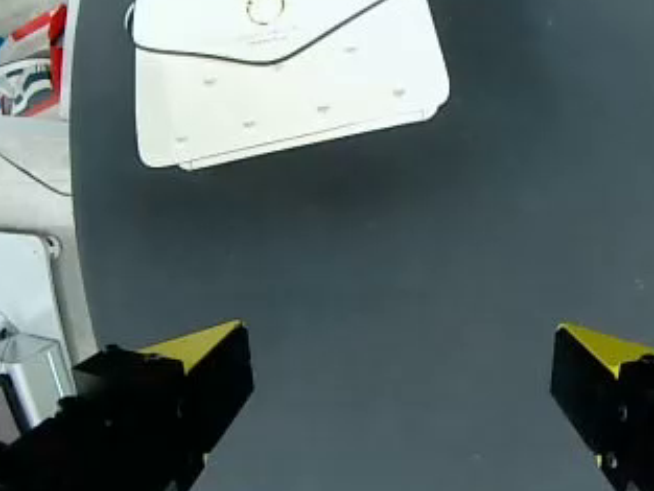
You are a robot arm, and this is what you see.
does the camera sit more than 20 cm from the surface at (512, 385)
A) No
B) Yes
B
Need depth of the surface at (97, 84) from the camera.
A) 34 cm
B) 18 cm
A
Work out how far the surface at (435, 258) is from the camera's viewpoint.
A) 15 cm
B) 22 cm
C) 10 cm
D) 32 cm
D
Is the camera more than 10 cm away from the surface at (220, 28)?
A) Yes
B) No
A
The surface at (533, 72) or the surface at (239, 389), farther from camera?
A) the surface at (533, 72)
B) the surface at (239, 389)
A
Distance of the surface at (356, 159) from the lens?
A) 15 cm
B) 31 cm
B
